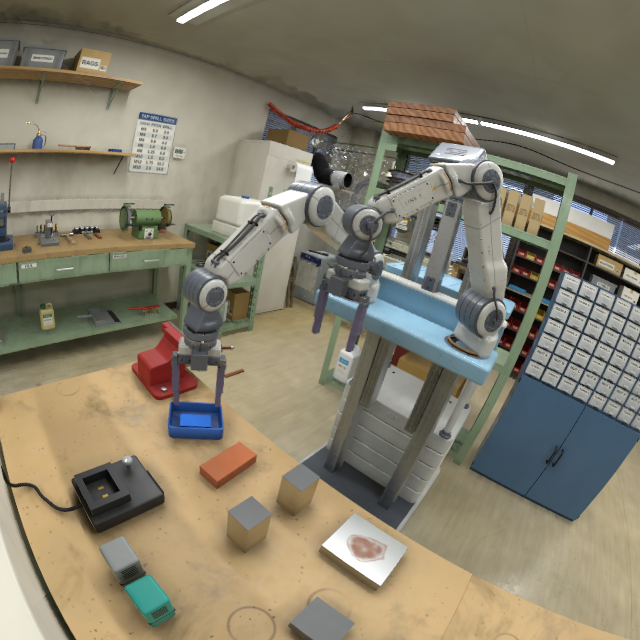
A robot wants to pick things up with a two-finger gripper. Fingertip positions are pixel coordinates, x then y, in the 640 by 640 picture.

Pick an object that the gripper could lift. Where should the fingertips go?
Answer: [[213, 454], [247, 478]]

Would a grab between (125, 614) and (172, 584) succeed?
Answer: Yes

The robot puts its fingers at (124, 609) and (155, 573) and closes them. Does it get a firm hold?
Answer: Yes

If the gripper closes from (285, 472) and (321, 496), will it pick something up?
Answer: Yes

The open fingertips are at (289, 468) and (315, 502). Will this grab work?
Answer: Yes

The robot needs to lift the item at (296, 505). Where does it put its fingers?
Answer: [[279, 474], [317, 502]]

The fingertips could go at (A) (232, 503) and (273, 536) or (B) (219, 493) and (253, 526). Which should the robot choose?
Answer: A

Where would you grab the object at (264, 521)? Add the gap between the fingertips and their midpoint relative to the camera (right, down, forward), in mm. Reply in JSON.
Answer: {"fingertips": [[228, 505], [268, 540]], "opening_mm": 89, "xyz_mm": [-112, 315, 441]}

